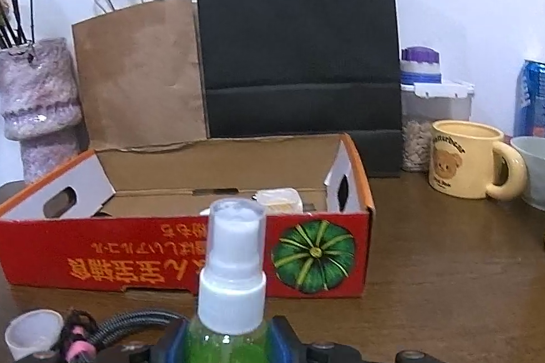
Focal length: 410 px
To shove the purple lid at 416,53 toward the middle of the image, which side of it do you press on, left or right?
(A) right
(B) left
(A) right
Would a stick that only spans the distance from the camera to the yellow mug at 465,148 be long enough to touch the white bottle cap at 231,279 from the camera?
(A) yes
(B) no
(A) yes
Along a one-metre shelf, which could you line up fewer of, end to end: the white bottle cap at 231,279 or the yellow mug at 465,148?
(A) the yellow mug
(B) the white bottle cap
(A) the yellow mug
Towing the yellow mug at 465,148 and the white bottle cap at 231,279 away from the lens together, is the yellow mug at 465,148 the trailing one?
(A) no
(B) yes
(A) no
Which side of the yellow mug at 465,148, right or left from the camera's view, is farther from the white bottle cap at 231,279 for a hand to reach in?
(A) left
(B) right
(B) right
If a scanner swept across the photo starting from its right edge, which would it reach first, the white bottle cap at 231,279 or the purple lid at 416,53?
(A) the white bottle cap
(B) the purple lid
(B) the purple lid
